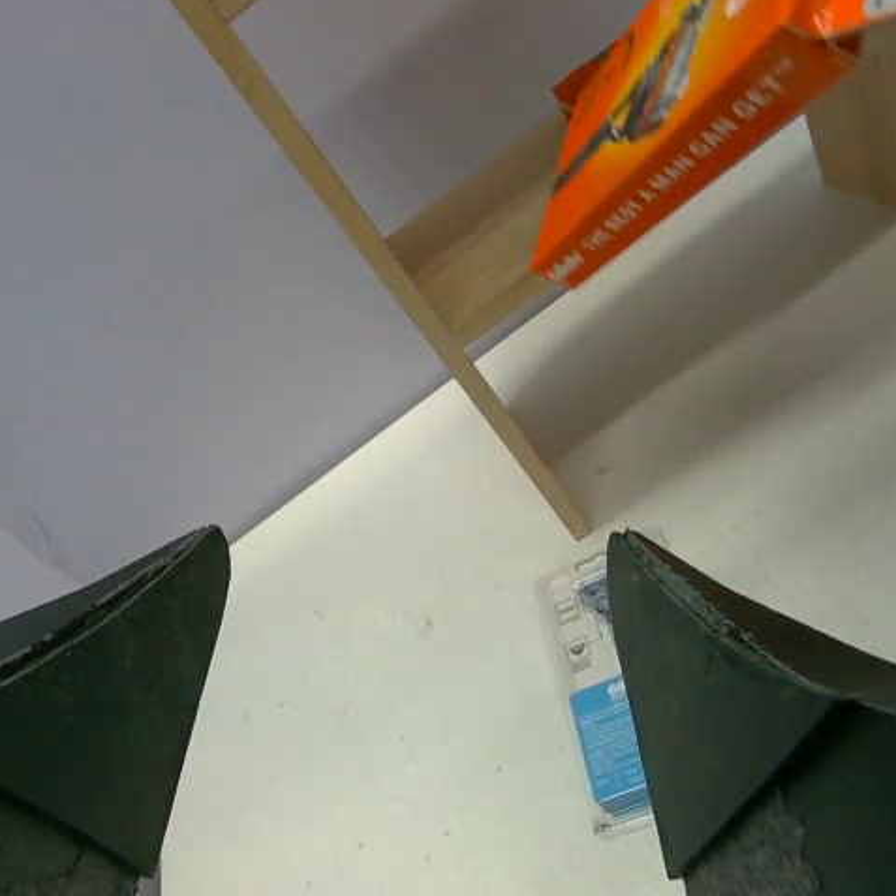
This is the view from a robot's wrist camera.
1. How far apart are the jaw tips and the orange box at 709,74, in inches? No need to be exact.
Estimated at 7 inches.
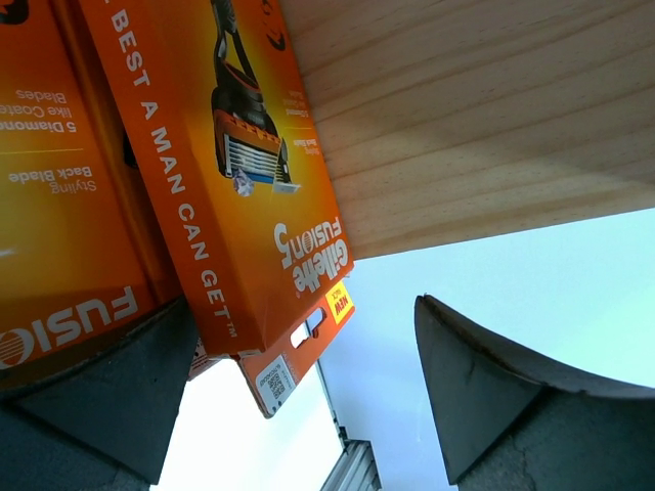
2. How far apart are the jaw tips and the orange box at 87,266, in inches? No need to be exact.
Estimated at 3 inches.
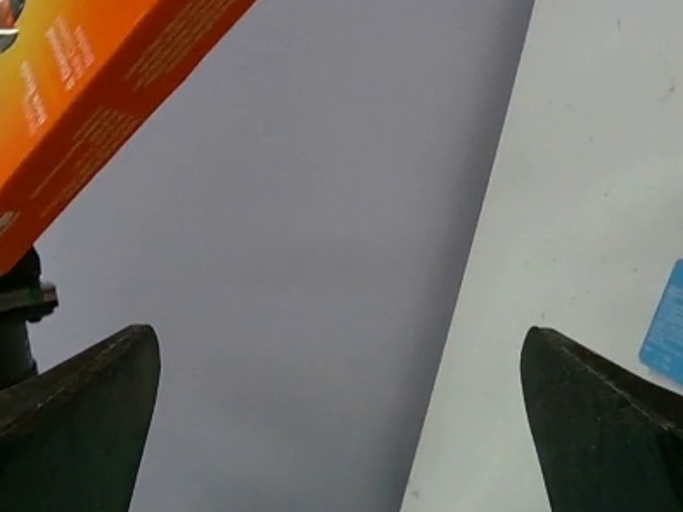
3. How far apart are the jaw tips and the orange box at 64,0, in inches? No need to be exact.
Estimated at 5 inches.
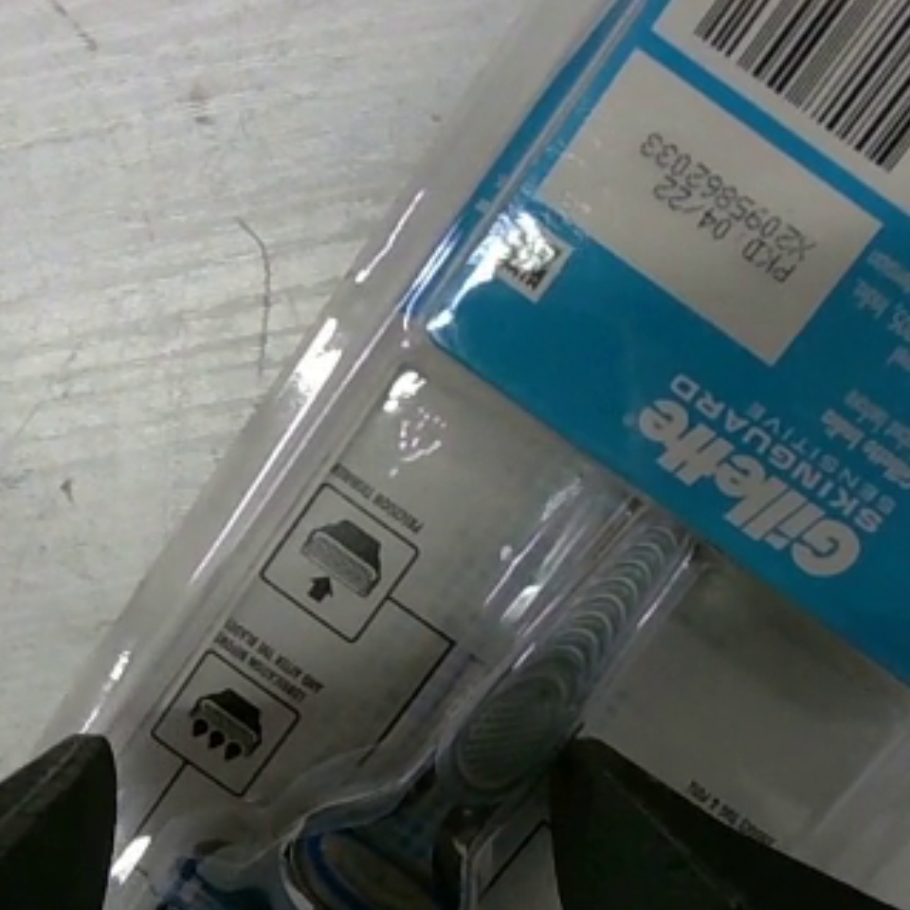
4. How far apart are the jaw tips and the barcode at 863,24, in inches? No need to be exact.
Estimated at 4 inches.
